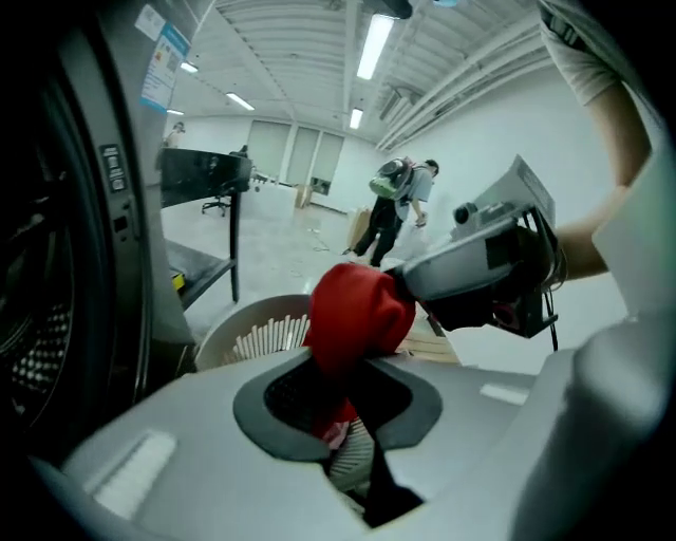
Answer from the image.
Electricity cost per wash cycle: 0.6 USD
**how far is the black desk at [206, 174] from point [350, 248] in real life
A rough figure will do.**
2.2 m

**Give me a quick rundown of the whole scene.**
A gripper is holding a piece of red cloth near a basket, right beside a front-loading washing machine. Another gripper-like device and a person's arm are on the right. Behind them is a bright white room with ceiling lights, a dark table and a person walking around.

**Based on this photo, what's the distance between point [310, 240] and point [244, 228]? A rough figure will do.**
0.9 m

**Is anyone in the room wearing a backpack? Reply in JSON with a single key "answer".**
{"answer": "yes"}

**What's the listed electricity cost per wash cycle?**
It's listed as 0.6 USD per wash cycle.

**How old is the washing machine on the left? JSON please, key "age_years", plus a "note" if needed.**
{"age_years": null, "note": "can't tell the machine's age from the photo"}

